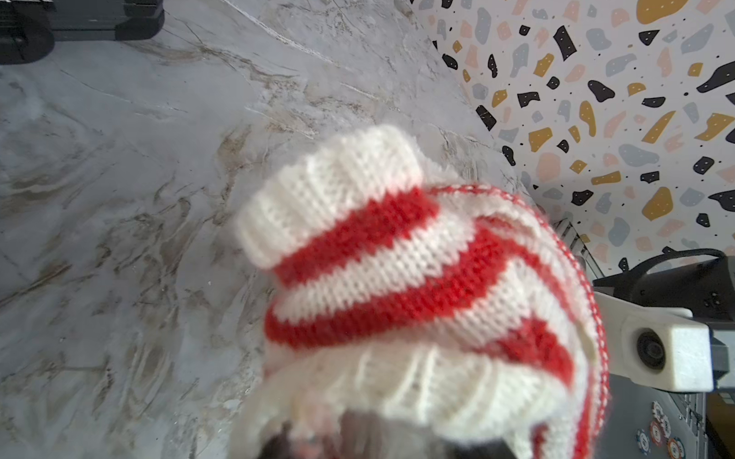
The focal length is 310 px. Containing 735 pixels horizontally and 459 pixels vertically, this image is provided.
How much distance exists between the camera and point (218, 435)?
263 millimetres

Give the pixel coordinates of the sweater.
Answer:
(401,290)

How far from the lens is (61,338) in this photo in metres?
0.242

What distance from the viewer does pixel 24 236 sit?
0.253m

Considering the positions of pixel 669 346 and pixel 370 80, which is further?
pixel 370 80

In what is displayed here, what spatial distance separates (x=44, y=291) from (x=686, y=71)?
33.83 inches

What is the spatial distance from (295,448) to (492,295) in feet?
0.183

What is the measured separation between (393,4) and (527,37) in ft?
0.900

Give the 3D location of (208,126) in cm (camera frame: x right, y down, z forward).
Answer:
(-17.4, -10.6, 35.4)

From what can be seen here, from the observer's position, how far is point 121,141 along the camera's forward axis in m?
0.308

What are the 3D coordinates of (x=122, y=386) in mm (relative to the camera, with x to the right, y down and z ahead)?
(-190, 114, 248)

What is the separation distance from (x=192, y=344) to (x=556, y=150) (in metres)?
0.722

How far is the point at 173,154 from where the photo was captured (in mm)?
326

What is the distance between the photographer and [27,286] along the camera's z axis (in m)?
0.244

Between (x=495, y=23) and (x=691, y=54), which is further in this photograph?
(x=495, y=23)

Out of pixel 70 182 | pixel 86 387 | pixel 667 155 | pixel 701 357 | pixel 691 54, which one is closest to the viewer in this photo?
pixel 701 357

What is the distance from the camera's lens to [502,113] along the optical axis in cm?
69.2

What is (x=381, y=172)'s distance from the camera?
0.073 metres
